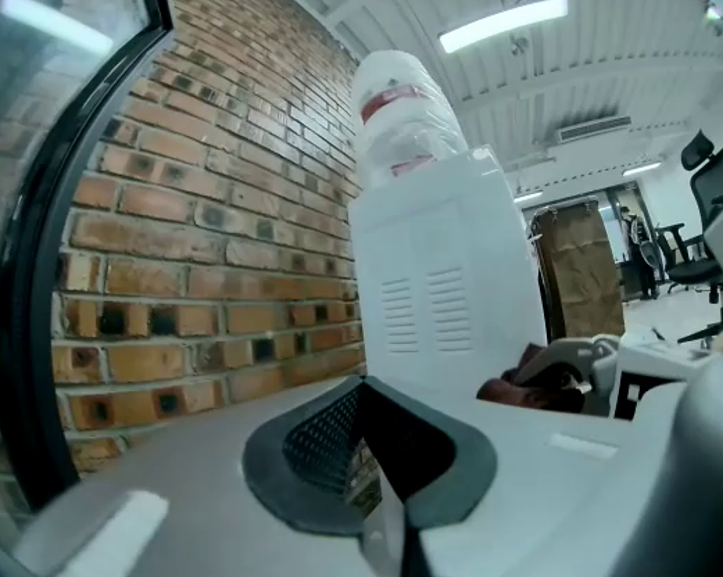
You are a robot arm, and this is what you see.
[request] In this image, which is closer: the spot at (253,210) or the spot at (237,362)? Tell me briefly.
[reply] The spot at (237,362), by the look of it.
[request] how far behind the spot at (301,408), depth-wise, is the spot at (364,268)? I need it in centimetres. Roughly is fine. Tell me briefly.
[reply] About 29 cm further away.
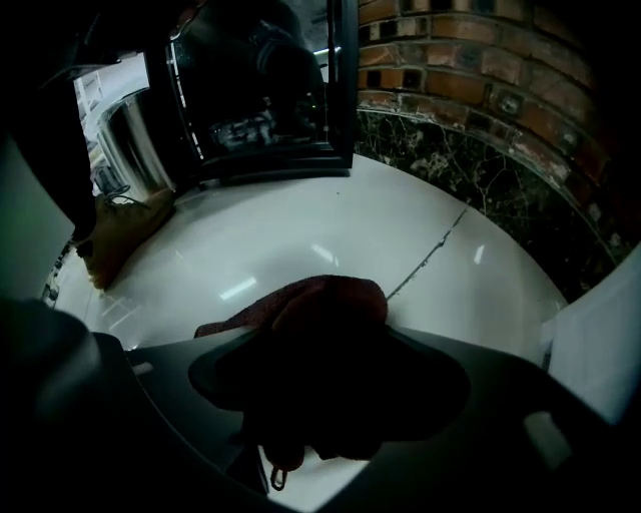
[request] In this image, which is closer: the dark red cloth at (326,306) or the spot at (343,189)? Reply in plain English.
[reply] The dark red cloth at (326,306), by the look of it.
[request] how far behind the spot at (306,269), depth-wise, is the spot at (322,176)? I need it in centimetres. Roughly is fine. Tell me briefly.
[reply] About 13 cm further away.
